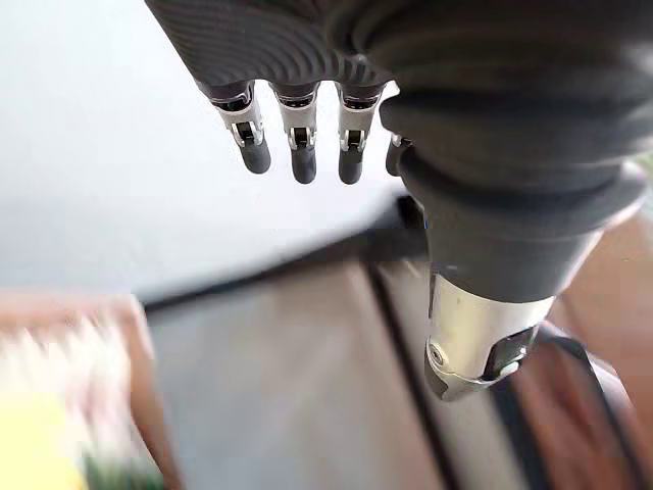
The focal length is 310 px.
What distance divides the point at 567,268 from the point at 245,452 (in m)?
0.261

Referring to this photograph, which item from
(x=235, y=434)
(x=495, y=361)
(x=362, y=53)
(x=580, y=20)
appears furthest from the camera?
(x=235, y=434)

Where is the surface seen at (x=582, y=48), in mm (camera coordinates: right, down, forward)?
(33, -27, 40)

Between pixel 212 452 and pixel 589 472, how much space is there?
0.250 metres

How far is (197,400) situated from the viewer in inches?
9.46

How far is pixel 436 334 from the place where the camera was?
9.2cm

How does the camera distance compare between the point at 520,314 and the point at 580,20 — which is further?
the point at 520,314

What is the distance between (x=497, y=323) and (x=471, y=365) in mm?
20

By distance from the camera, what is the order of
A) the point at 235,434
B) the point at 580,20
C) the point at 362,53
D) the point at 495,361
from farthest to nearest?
the point at 235,434
the point at 495,361
the point at 362,53
the point at 580,20

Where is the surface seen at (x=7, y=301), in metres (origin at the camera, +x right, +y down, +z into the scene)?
(-0.192, 0.027, 0.178)

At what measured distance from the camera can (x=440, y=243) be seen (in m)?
0.073

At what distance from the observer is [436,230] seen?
0.072 m

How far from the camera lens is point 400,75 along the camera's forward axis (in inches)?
2.28

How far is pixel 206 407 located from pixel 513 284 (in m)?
0.250

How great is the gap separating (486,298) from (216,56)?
8.8cm

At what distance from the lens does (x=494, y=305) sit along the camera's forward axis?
7.3cm

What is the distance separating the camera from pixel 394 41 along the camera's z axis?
2.16 inches

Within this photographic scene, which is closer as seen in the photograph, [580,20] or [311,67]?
[580,20]

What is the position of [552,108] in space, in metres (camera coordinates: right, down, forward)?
(0.032, -0.021, 0.045)

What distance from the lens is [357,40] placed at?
60mm

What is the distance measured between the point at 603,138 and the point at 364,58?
4.6cm

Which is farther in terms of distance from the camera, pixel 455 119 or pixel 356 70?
pixel 356 70

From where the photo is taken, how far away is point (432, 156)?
62 mm
